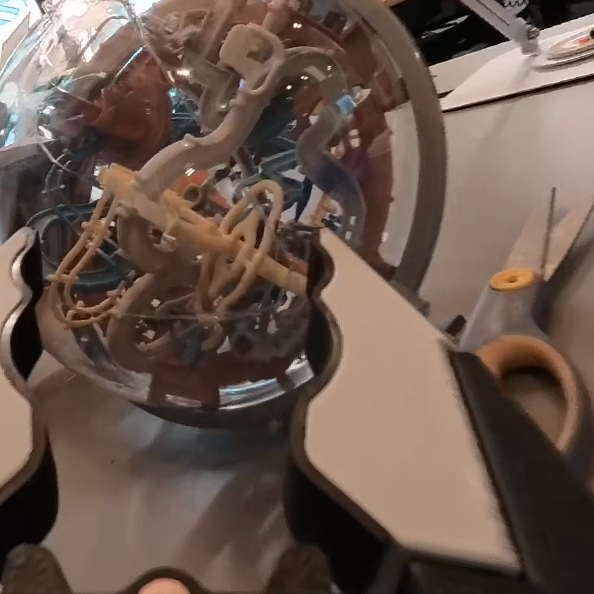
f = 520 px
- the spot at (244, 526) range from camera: 20.1 centimeters
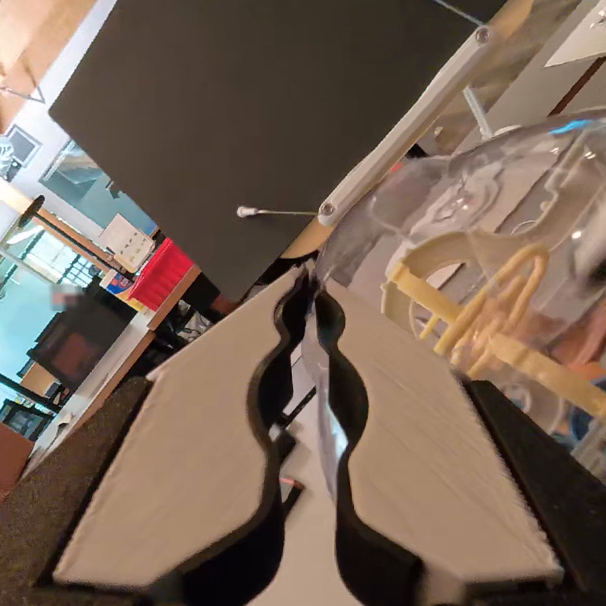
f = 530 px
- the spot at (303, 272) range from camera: 13.8 centimeters
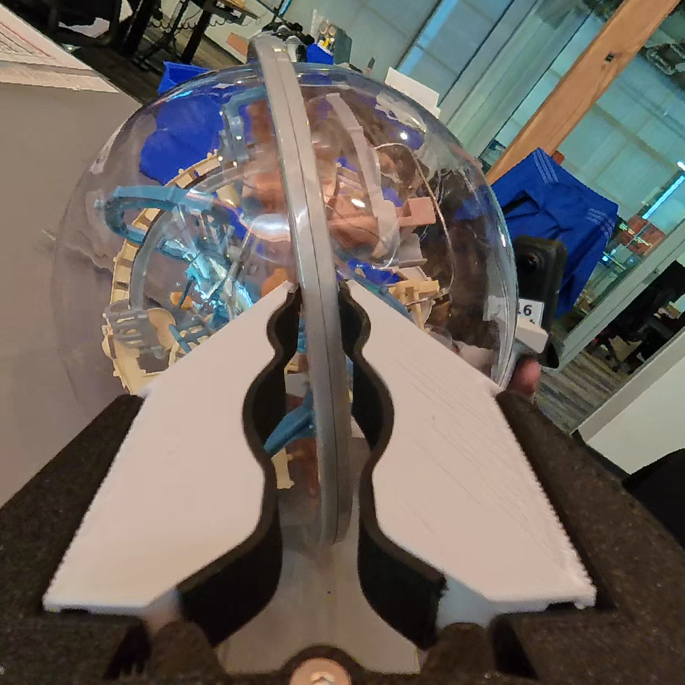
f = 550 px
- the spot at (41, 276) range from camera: 32.4 centimeters
